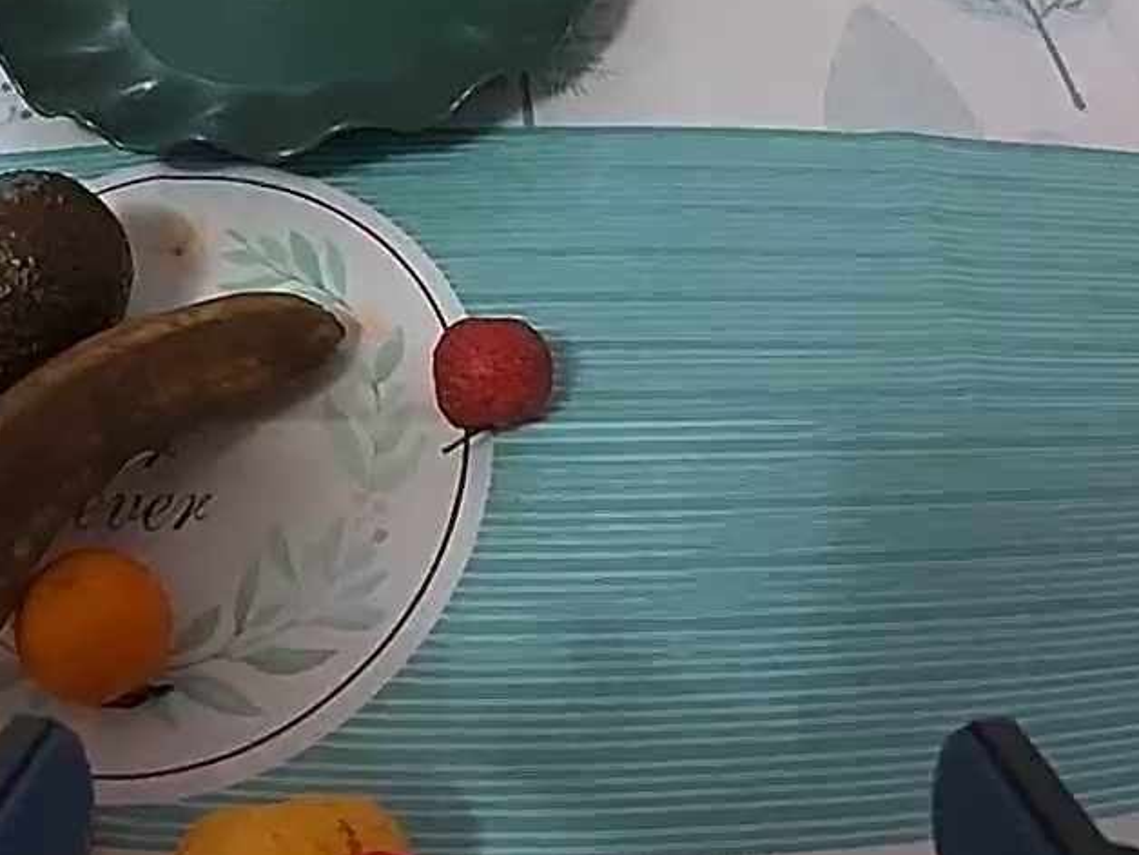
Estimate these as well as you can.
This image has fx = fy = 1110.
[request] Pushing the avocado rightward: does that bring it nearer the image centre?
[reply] yes
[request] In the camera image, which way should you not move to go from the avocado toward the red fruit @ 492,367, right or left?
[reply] left
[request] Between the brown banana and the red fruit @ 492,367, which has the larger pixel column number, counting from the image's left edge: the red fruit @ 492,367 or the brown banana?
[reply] the red fruit
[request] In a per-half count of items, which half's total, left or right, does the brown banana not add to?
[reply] right
